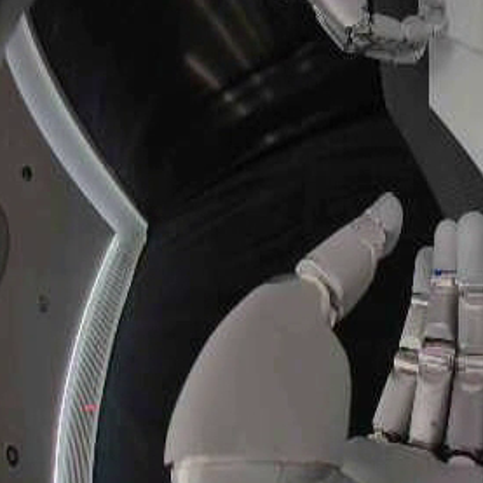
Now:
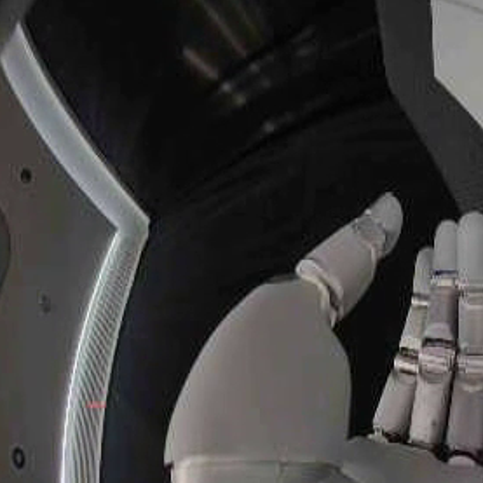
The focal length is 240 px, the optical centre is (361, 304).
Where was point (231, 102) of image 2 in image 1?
[233, 111]
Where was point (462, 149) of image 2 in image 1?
[454, 175]
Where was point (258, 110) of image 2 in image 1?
[259, 123]
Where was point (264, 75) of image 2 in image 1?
[266, 87]
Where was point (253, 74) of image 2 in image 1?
[256, 85]
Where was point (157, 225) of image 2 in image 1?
[156, 230]
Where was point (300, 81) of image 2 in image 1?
[301, 94]
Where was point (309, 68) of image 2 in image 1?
[310, 83]
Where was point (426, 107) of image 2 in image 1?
[421, 131]
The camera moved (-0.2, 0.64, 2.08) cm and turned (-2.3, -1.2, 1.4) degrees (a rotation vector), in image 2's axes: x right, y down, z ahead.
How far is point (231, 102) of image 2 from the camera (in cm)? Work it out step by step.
In image 1: (233, 111)
Lens distortion: too large to triangulate
Depth by eye: about 116.0 cm
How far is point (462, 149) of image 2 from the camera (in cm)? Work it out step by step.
In image 1: (454, 175)
Lens distortion: too large to triangulate
Depth by eye: about 32.2 cm
